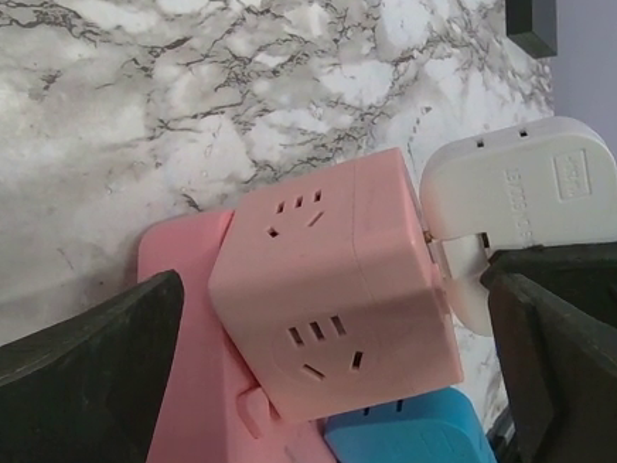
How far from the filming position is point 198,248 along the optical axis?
17.5 centimetres

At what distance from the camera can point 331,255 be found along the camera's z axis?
147mm

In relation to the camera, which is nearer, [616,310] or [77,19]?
[616,310]

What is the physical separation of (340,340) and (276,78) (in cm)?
13.8

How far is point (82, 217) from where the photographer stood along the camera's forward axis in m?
0.180

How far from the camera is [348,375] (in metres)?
0.165

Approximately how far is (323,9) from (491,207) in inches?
6.58

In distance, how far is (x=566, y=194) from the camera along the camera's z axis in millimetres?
152

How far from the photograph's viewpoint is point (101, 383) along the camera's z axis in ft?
0.348

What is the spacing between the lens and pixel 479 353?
449 millimetres

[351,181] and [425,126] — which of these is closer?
[351,181]

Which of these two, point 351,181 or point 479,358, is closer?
point 351,181

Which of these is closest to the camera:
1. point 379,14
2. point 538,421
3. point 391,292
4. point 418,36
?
point 538,421

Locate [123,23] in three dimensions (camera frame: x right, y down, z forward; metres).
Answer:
(-0.062, -0.070, 0.190)

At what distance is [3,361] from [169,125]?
0.127 m

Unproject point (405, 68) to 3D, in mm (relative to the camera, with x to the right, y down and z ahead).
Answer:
(62, -104, 347)

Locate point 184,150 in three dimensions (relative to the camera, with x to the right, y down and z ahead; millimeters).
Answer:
(-46, -30, 211)

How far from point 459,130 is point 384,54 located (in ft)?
0.387

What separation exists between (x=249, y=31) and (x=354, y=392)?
0.510 feet

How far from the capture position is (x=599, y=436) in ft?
0.267

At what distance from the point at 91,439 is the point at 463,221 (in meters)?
0.111

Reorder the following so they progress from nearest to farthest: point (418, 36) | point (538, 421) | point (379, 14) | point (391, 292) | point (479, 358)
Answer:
1. point (538, 421)
2. point (391, 292)
3. point (379, 14)
4. point (418, 36)
5. point (479, 358)

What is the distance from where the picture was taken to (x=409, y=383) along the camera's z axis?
0.164 metres
